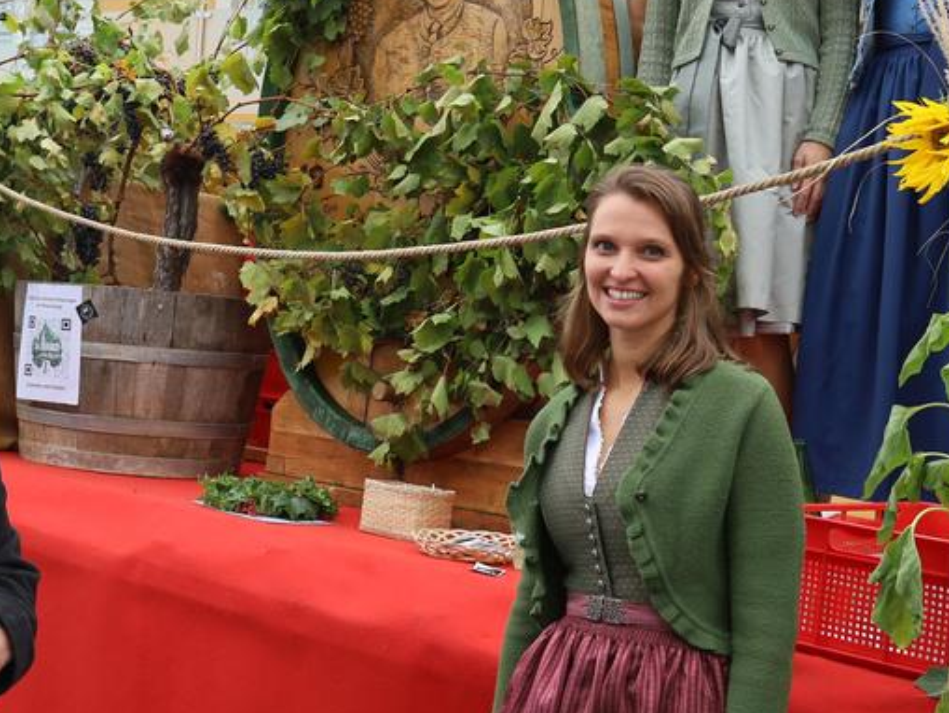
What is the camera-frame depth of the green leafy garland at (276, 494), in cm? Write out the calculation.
Opposite edges: (200, 493), (337, 504)
True span across the view ~ 32.6 cm
Span in the image = sqrt((337 - 200)**2 + (504 - 493)**2) = 137 px
Focal length ~ 1570 px
Distance = focal length * true span / span in the image = 1570 * 32.6 / 137 = 373.6 cm
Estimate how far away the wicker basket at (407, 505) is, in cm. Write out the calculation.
Opposite edges: (360, 505), (452, 518)
True span across the view ~ 20.5 cm
Span in the image = sqrt((452 - 360)**2 + (518 - 505)**2) = 93 px
Distance = focal length * true span / span in the image = 1570 * 20.5 / 93 = 346.1 cm
